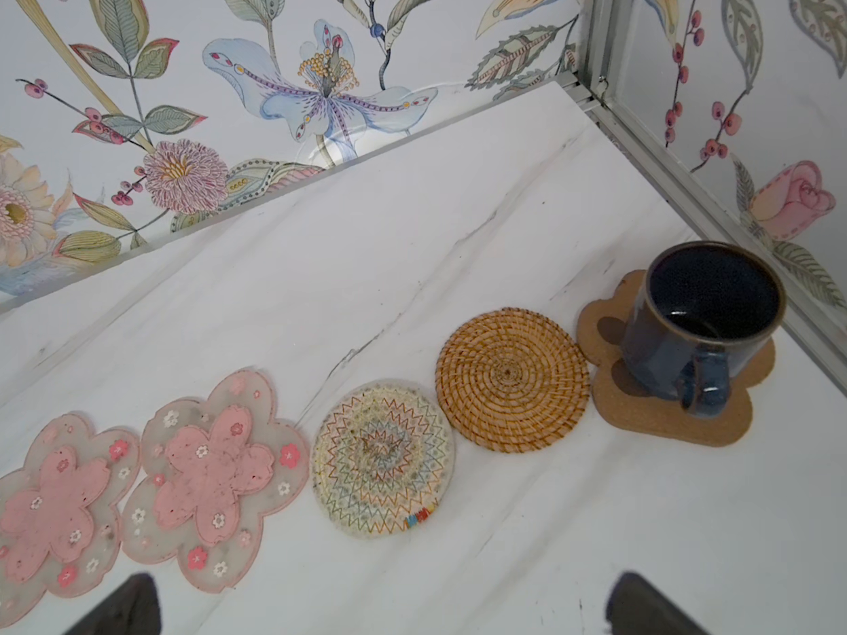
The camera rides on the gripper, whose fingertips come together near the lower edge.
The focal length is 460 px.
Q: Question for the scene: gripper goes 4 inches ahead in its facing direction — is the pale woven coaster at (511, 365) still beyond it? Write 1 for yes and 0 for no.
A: 1
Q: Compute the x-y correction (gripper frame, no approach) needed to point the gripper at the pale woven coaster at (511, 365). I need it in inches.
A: The sideways and vertical offset from the gripper's axis to the pale woven coaster at (511, 365) is 4.0 inches to the right and 3.1 inches down.
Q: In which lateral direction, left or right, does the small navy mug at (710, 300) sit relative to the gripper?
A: Pretty sure it's right.
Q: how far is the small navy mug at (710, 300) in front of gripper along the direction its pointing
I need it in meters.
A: The small navy mug at (710, 300) is 0.189 meters ahead.
